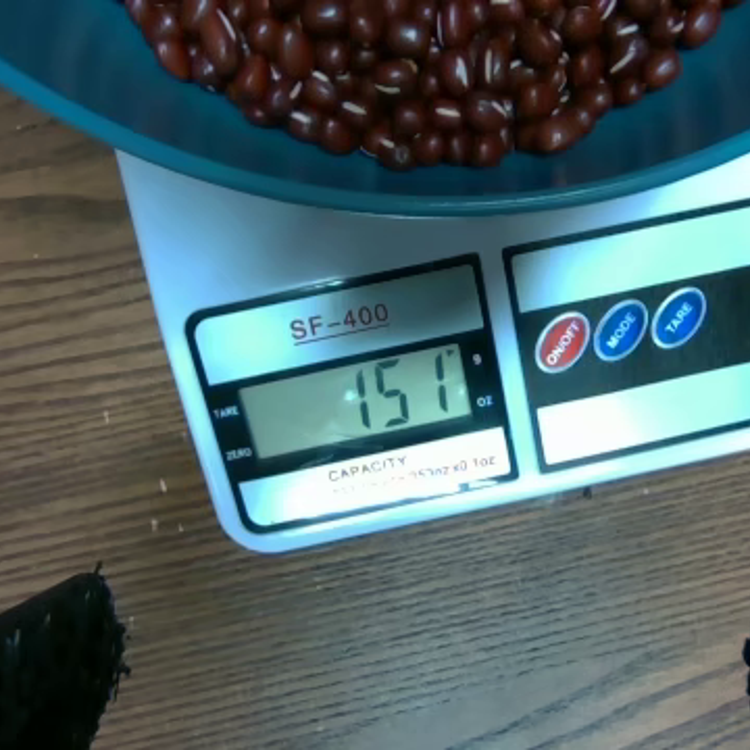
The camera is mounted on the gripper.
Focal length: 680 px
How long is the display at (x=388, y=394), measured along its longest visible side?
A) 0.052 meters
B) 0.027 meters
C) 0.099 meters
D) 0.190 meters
A) 0.052 meters
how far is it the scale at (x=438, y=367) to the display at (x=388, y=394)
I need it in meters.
0.013 meters.
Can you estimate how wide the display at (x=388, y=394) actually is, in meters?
0.018 meters.
